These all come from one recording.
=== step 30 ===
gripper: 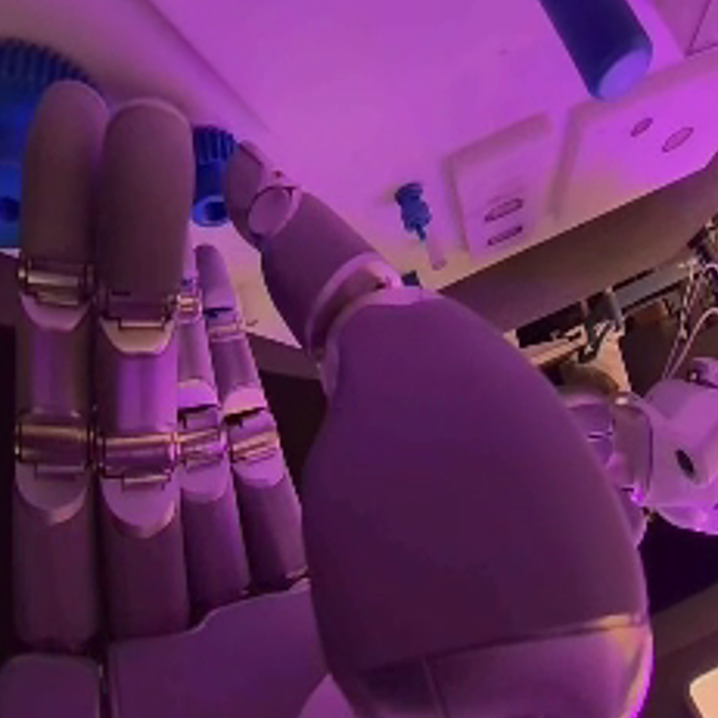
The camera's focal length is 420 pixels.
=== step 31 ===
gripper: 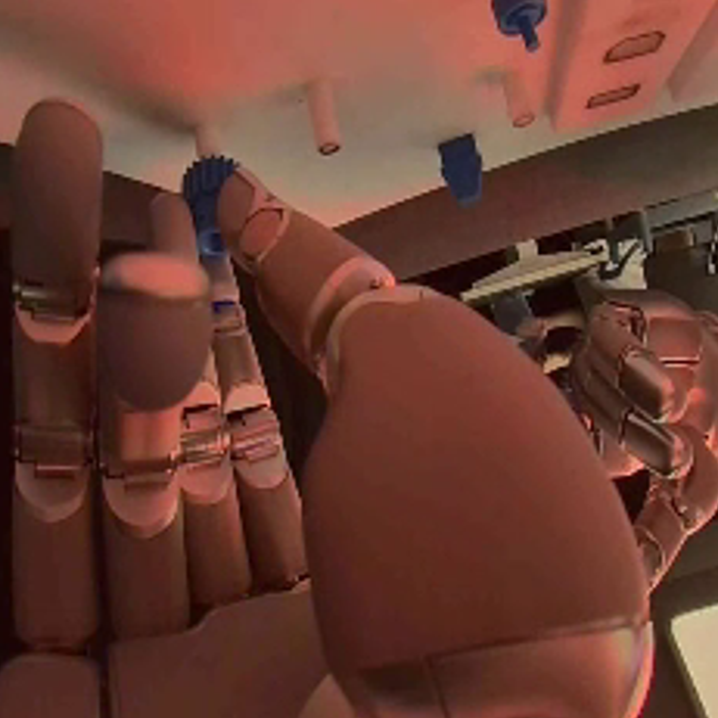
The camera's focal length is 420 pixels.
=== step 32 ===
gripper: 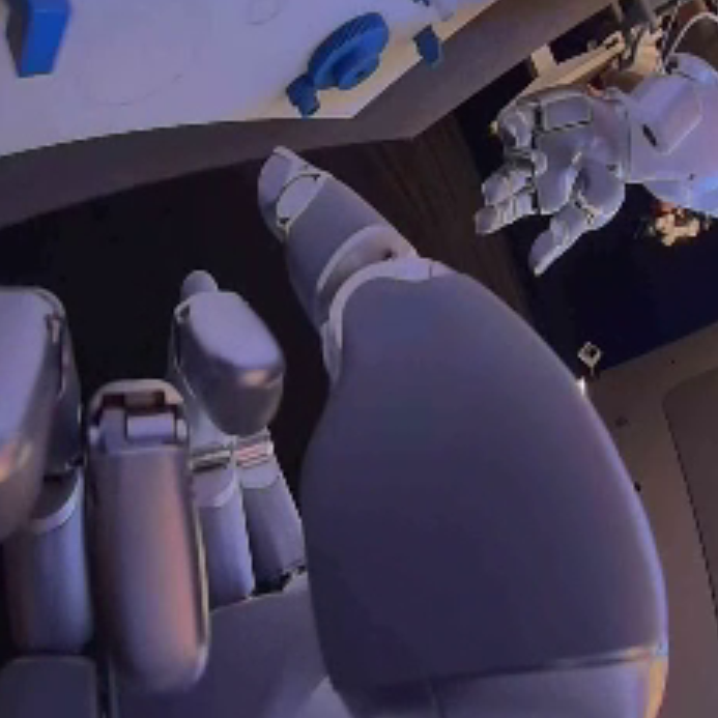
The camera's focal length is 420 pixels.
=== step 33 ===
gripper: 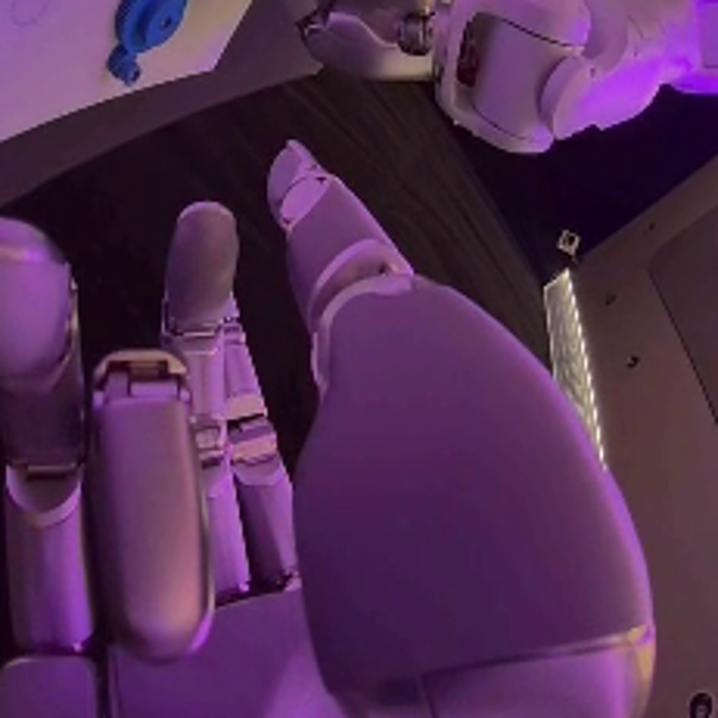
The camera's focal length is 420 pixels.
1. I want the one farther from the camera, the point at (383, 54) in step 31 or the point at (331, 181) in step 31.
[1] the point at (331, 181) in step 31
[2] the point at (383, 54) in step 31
1
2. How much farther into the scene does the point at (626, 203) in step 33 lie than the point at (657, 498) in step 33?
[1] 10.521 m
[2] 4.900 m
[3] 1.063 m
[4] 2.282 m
3
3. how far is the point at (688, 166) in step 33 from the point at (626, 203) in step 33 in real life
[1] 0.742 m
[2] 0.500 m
2
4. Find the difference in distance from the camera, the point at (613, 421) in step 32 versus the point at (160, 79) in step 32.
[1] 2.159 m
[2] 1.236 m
1
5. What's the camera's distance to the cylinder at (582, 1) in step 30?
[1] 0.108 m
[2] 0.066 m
2
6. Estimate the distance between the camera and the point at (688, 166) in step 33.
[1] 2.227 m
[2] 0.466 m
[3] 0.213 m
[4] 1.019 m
1
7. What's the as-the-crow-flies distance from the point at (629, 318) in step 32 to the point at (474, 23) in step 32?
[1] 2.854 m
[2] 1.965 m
1
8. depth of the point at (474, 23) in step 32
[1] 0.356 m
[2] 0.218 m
1
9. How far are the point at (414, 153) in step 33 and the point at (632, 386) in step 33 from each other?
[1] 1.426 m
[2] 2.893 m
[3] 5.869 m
1
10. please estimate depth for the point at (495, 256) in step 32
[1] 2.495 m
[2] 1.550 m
1
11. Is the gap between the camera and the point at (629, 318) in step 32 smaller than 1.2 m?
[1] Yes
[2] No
2
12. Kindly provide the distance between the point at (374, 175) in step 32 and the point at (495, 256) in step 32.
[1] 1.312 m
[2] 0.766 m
1
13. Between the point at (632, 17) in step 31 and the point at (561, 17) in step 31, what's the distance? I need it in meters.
0.023 m
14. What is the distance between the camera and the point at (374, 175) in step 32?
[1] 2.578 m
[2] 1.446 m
2
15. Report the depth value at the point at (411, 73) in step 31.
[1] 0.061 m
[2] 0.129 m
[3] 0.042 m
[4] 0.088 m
2
